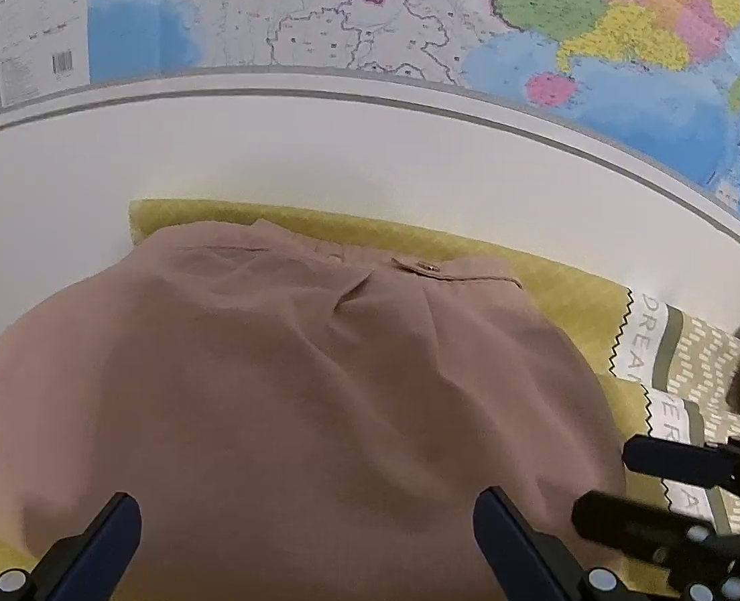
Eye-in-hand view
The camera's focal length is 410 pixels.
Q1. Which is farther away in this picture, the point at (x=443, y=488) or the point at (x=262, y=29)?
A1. Looks like the point at (x=262, y=29).

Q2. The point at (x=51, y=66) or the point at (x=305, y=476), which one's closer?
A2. That's the point at (x=305, y=476).

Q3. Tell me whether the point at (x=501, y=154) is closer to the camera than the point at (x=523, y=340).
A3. nope

